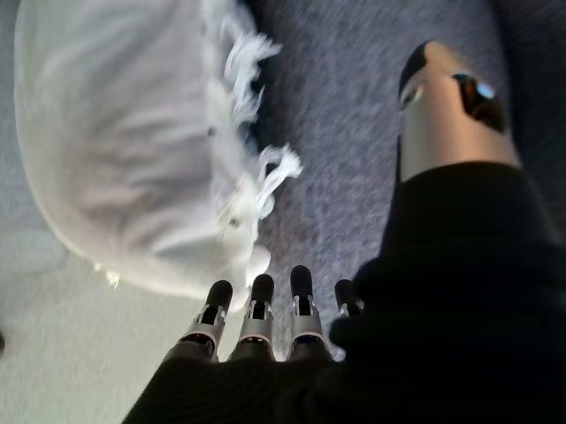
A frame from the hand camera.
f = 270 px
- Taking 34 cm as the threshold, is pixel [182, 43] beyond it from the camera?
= No.
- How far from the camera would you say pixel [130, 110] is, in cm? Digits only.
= 16.2
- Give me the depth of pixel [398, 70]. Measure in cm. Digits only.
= 24.7
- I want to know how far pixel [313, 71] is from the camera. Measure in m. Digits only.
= 0.208
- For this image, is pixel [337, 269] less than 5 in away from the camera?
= No.
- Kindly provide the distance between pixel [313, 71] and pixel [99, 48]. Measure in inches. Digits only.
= 5.6
